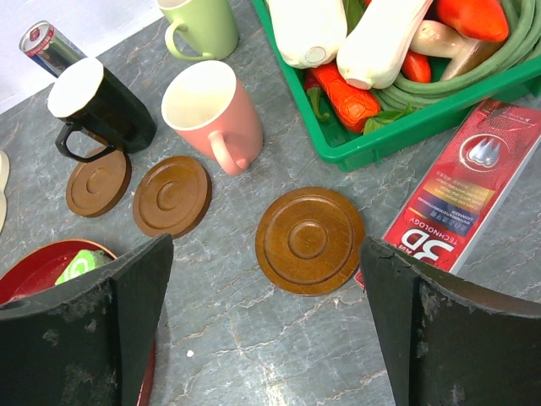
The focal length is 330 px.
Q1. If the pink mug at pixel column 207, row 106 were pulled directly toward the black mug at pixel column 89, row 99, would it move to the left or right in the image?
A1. left

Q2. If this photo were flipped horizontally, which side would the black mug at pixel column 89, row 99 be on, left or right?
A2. right

